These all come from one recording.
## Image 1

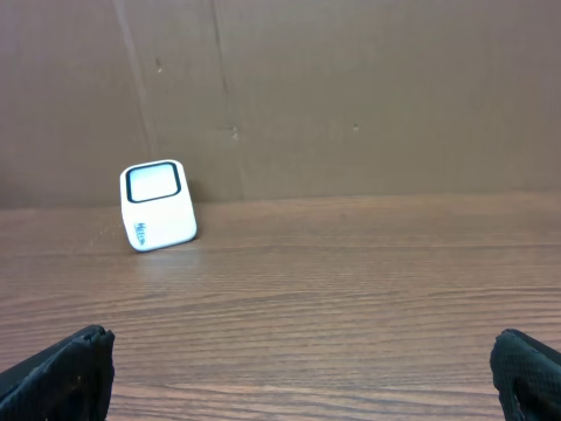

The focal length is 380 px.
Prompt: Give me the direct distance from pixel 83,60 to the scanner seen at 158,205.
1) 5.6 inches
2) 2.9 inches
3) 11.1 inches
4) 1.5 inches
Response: 3) 11.1 inches

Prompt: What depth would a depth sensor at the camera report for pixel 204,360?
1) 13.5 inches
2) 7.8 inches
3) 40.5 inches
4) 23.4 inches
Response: 1) 13.5 inches

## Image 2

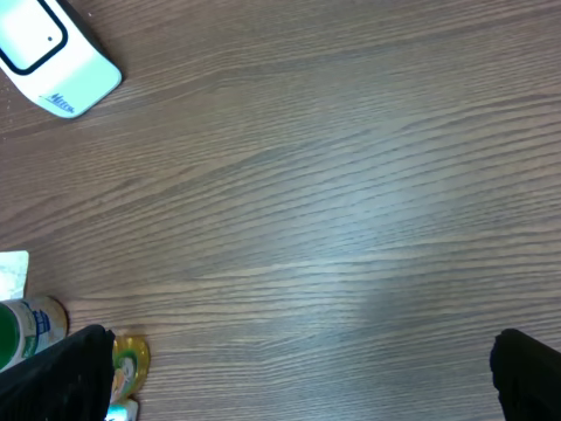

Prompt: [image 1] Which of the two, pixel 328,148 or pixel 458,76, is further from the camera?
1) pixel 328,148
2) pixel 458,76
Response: 1) pixel 328,148

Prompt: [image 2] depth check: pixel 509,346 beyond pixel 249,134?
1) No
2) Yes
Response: 1) No

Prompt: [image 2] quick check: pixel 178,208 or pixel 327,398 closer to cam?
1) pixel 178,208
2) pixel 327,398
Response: 2) pixel 327,398

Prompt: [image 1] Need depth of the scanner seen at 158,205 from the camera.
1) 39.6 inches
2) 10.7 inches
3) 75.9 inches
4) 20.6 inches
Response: 4) 20.6 inches

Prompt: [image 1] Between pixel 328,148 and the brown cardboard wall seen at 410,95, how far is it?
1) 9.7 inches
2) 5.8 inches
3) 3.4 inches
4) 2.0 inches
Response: 2) 5.8 inches

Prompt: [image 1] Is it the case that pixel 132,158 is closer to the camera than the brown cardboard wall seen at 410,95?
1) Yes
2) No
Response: 2) No

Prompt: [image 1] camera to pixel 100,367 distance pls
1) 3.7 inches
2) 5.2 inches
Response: 1) 3.7 inches

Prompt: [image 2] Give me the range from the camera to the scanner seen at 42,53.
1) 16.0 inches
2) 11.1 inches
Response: 1) 16.0 inches

